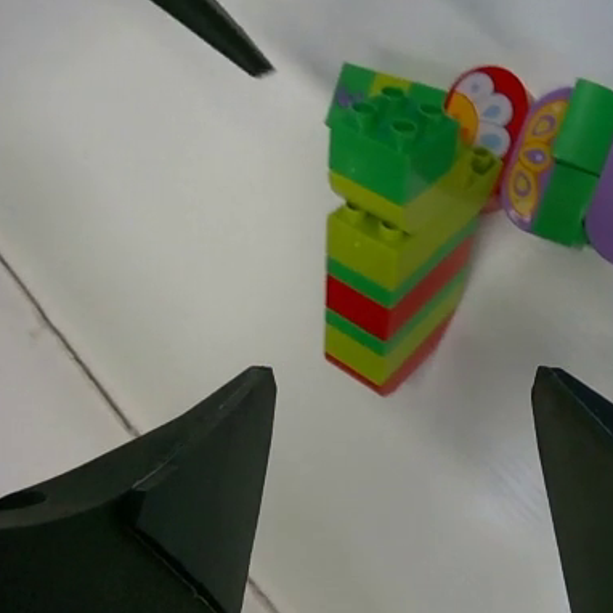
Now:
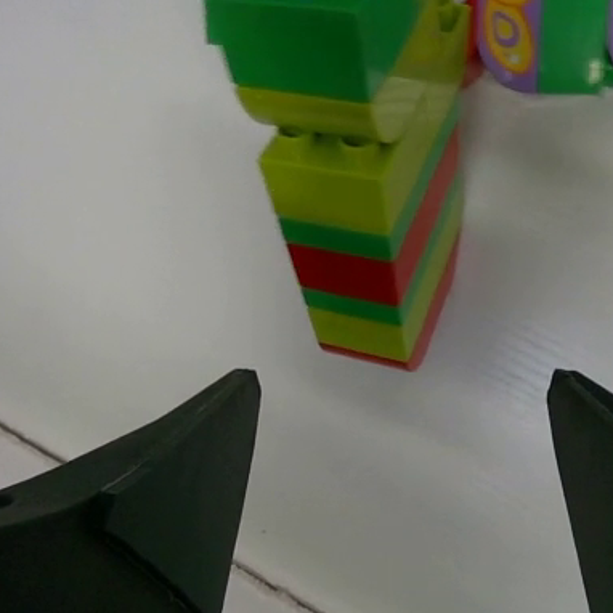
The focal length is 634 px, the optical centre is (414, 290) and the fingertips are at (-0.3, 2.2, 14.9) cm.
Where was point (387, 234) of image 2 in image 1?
[391, 290]
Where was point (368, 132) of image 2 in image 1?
[398, 223]
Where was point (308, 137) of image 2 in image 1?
[362, 213]
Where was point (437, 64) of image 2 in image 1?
[465, 193]
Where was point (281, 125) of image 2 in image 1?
[348, 201]
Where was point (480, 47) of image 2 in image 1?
[502, 189]
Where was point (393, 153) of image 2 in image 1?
[411, 240]
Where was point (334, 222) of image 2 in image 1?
[361, 270]
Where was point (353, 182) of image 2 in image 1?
[380, 249]
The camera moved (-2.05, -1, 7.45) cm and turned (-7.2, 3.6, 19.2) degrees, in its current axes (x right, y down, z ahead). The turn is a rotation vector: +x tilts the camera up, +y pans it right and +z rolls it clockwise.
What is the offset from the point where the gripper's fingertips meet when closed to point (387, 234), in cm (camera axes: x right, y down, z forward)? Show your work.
Match in image 1: (391, 290)
Lens distortion: small
Without the rotation = (391, 290) rotated by (7.2, -3.6, -19.2) degrees = (339, 226)
Parallax in x = 339 - 387 = -48 px
Pixels from centre = 339 - 414 = -75 px
Depth = (focal length * move right - pixels from centre * move ahead) / parallax = (634 * (-2.05) - (-75) * 7.45) / (-48) = (-1299.7 - (-558.75)) / (-48) = -740.95 / (-48) = 15.4 cm
Right of the camera = (x - centre x) * depth / focal length = (387 - 414) * 15.4 / 634 = -0.7 cm
Down from the camera = (y - centre y) * depth / focal length = (234 - 290) * 15.4 / 634 = -1.4 cm
Offset = (right, down, depth) - fingertips = (-0.7, -1.4, 15.4) - (-0.3, 2.2, 14.9) = (-0.4, -3.6, 0.5) cm
Between the fingers? no
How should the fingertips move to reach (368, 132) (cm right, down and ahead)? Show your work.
Match in image 1: (398, 223)
Lens distortion: small
Without the rotation = (398, 223) rotated by (7.2, -3.6, -19.2) degrees = (323, 158)
Parallax in x = 323 - 368 = -45 px
Pixels from centre = 323 - 414 = -91 px
Depth = (focal length * move right - pixels from centre * move ahead) / parallax = (634 * (-2.05) - (-91) * 7.45) / (-45) = (-1299.7 - (-677.95)) / (-45) = -621.75 / (-45) = 13.8 cm
Right of the camera = (x - centre x) * depth / focal length = (368 - 414) * 13.8 / 634 = -1.0 cm
Down from the camera = (y - centre y) * depth / focal length = (132 - 290) * 13.8 / 634 = -3.4 cm
Offset = (right, down, depth) - fingertips = (-1.0, -3.4, 13.8) - (-0.3, 2.2, 14.9) = (-0.7, -5.6, -1.1) cm
Between the fingers? no
